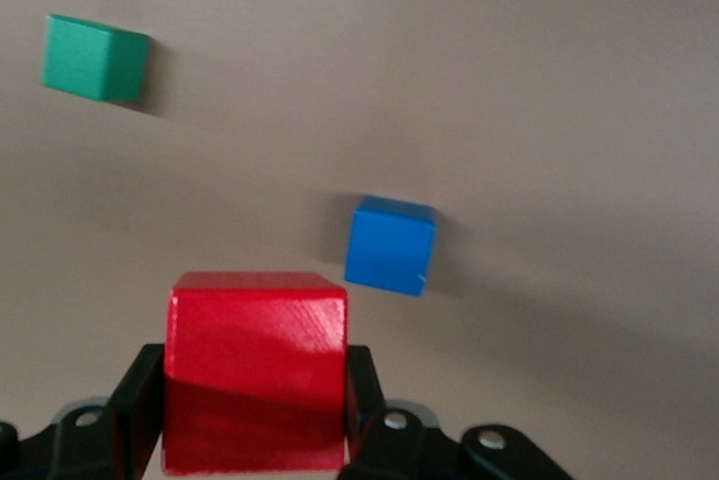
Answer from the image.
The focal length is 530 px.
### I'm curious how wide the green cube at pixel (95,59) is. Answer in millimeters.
Approximately 48 mm.

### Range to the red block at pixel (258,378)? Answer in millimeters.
It's 137 mm away.

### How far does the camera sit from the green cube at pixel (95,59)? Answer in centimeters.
Looks like 34.5 cm.

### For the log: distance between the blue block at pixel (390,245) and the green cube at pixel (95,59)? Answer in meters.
It's about 0.225 m.

